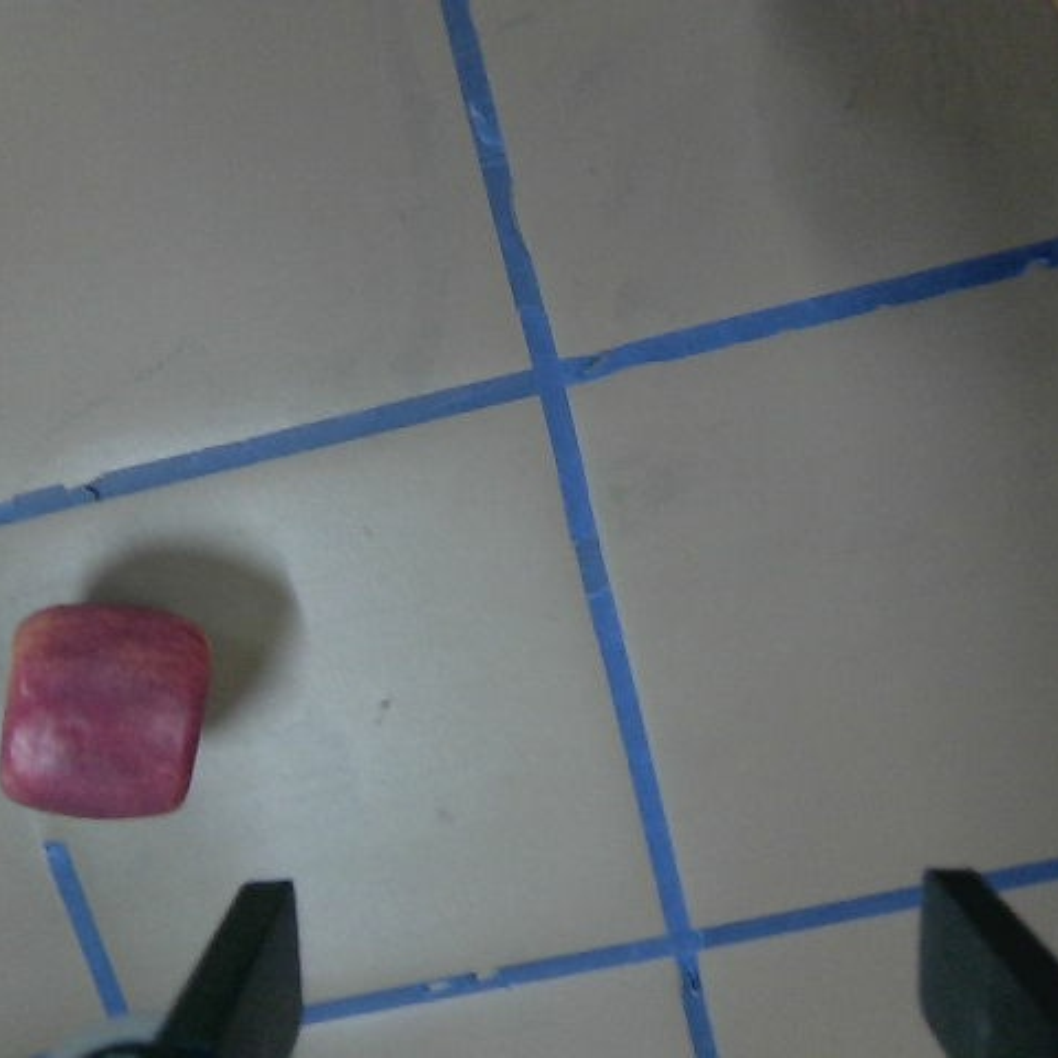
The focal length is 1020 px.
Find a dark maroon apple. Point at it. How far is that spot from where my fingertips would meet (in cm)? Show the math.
Where the fingertips would meet: at (604, 905), depth ≈ 16.0 cm
Dark maroon apple: at (109, 682), depth ≈ 36.6 cm
Ahead = object depth - fingertip depth = 36.6 - 16.0 = 20.6 cm
Right of the fingertips ≈ -16.4 cm
Down from the fingertips ≈ -0.2 cm
Distance = sqrt(ahead^2 + right^2 + down^2) = sqrt(20.6^2 + (-16.4)^2 + (-0.2)^2) = 26.3 cm
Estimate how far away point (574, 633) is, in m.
0.398
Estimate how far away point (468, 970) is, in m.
0.432
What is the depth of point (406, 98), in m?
0.356
